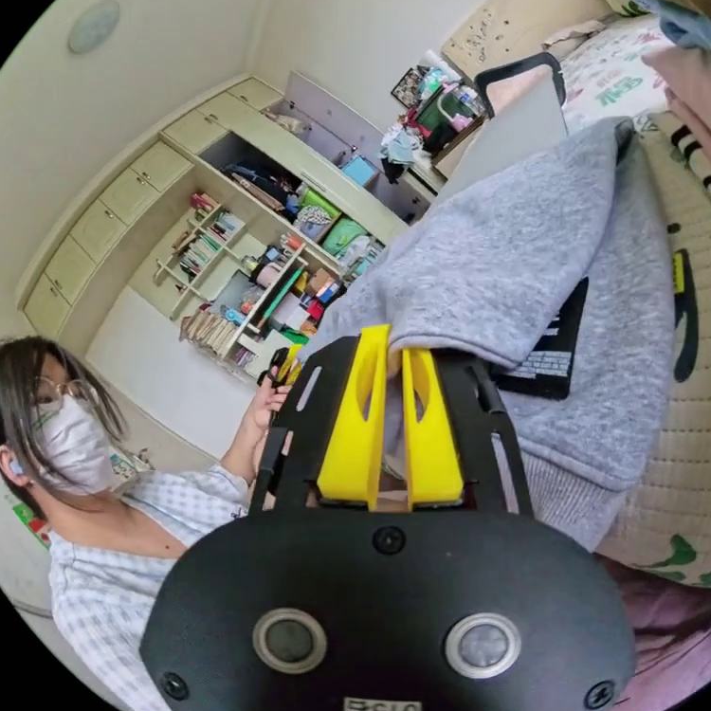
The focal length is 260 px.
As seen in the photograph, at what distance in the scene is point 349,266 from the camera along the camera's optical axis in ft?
5.835

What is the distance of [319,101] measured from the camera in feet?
7.246

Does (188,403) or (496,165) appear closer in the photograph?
(496,165)

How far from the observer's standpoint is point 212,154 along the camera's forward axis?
7.049ft

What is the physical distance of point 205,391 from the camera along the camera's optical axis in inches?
104.36

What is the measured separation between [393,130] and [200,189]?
2230mm

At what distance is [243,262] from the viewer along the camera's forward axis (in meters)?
2.612

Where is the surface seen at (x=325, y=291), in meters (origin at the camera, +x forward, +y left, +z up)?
(2.539, 0.298, 0.617)

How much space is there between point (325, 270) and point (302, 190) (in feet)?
3.013

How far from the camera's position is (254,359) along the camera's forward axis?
7.375 feet

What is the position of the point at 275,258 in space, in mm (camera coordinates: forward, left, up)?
(2592, 849, 983)

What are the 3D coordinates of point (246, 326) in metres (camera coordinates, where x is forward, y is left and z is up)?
(2.291, 0.977, 0.244)

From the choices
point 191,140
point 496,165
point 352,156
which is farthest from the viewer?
point 352,156

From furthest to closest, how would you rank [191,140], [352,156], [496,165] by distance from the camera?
1. [352,156]
2. [191,140]
3. [496,165]

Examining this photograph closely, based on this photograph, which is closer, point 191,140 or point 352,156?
point 191,140

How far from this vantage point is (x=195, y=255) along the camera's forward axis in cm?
250.5

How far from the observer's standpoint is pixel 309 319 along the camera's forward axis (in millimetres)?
2793

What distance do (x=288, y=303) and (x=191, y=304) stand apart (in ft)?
3.615

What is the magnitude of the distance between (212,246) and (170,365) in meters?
1.344

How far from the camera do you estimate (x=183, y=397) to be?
256.0 centimetres

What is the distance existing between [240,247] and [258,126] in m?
1.400

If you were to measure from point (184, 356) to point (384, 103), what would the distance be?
11.123ft
